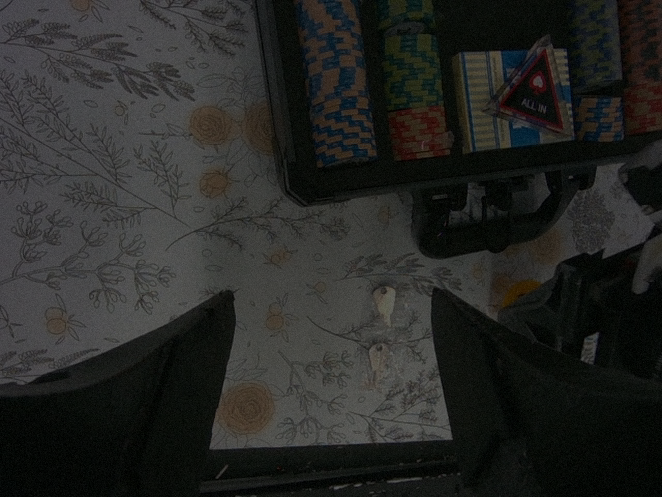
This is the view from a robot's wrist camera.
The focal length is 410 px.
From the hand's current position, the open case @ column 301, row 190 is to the left.
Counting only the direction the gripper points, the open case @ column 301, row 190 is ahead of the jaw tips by 0.104 metres.
